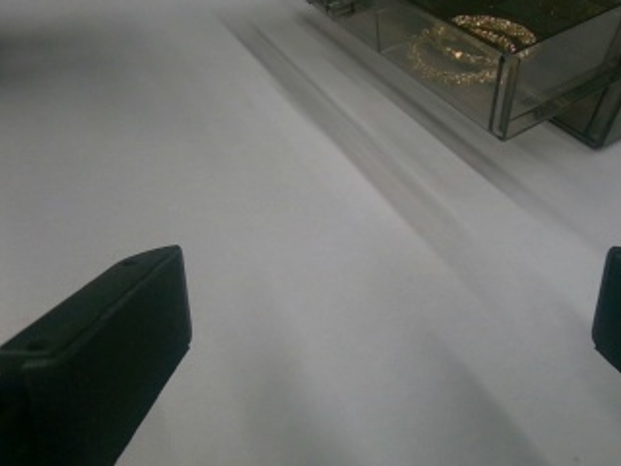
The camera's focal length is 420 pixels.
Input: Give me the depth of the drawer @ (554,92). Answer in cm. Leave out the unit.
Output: 14.1
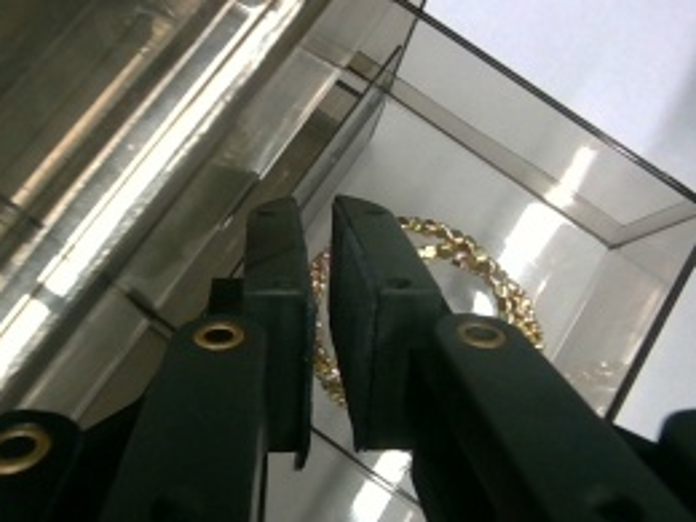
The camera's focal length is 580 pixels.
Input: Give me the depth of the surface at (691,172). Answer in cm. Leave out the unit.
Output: 18.9
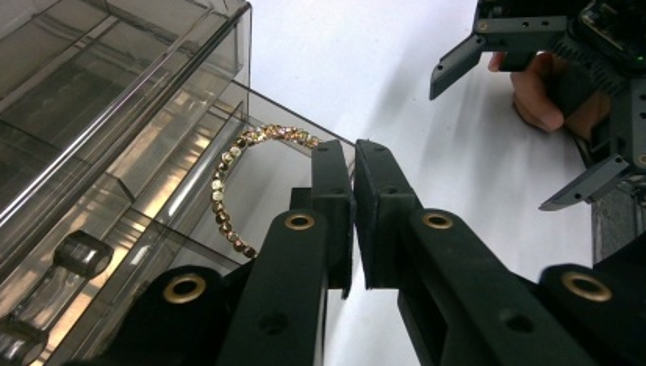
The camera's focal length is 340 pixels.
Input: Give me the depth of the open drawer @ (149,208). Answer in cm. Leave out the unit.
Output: 13.4
